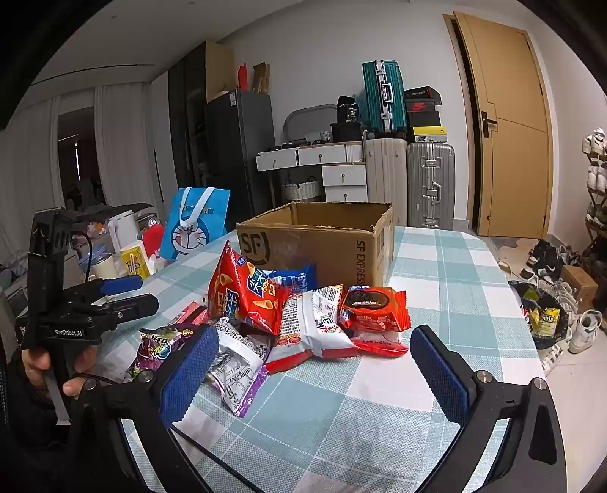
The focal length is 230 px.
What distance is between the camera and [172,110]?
231.3 cm

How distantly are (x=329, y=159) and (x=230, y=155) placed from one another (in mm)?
1141

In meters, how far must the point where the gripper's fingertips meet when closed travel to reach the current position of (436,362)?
0.070

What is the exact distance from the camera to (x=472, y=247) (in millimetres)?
461

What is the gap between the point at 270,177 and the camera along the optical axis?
7.573 ft

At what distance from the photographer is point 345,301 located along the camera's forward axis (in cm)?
24.7

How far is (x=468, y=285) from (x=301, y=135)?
2.492 metres

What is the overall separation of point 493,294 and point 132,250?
901 mm

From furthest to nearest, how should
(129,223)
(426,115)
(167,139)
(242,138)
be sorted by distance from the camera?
1. (167,139)
2. (242,138)
3. (426,115)
4. (129,223)

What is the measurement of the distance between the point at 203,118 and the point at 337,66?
5.633 feet

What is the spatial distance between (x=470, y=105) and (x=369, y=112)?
4.077ft

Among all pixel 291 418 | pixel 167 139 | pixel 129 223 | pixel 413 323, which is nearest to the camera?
pixel 291 418

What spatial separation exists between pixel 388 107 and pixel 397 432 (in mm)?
1983

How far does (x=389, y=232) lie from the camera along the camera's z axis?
36.4 centimetres

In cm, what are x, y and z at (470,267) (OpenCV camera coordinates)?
(30.5, 1.1, 38.2)

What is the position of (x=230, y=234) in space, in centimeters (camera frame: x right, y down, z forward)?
(-27.6, -9.1, 72.5)

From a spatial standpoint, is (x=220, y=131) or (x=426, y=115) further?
(x=220, y=131)

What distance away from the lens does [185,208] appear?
0.702 metres

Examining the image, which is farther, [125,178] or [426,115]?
[125,178]

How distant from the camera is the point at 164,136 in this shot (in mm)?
2541

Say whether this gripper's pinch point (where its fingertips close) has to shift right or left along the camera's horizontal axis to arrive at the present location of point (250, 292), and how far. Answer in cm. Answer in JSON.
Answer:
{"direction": "left", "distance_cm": 6.2}

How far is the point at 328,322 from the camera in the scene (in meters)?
0.221

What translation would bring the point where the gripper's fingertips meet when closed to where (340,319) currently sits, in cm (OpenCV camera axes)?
(2.5, 2.2, 10.3)

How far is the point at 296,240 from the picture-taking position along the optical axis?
30.1 cm

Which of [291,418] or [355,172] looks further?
[355,172]

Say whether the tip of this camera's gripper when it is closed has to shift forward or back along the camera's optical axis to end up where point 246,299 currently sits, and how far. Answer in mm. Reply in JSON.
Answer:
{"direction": "forward", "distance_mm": 78}

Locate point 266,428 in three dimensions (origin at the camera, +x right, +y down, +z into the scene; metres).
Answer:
(-0.043, 0.149, 0.168)
